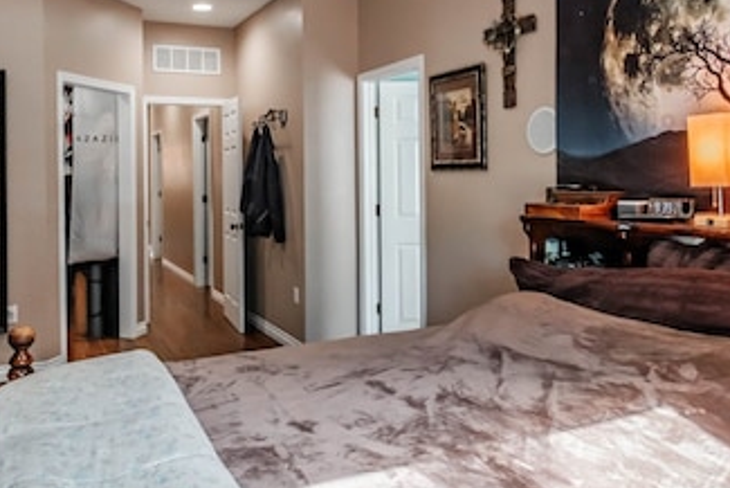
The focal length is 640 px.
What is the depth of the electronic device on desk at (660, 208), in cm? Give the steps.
Endpoints: (615, 208), (695, 208)
True size ≈ 27.8 cm
Apparent size = 695 - 615 = 80 px
Distance from the camera = focal length · true size / apparent size = 640 · 27.8 / 80 = 222.4 cm
